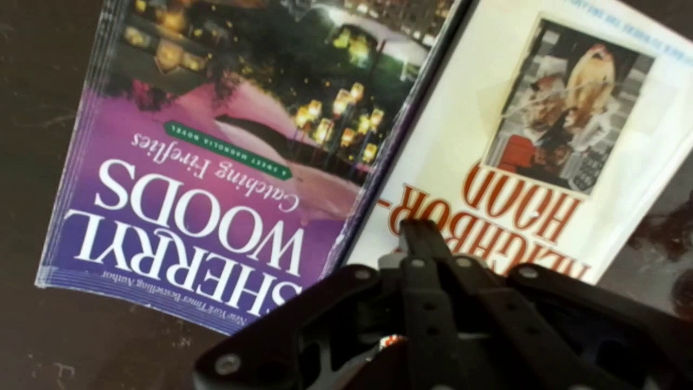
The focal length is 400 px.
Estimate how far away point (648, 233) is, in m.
0.18
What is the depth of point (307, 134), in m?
0.17
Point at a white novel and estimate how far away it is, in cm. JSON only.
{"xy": [520, 146], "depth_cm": 17.1}
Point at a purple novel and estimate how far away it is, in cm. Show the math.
Location: (243, 163)
Edges: (80, 103), (376, 176)
Span in the image = sqrt((376 - 80)^2 + (176 - 103)^2) = 305 px
Real span ≈ 13.5 cm
Depth = focal length * real span / span in the image = 400 * 13.5 / 305 = 17.7 cm
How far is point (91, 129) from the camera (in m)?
0.18
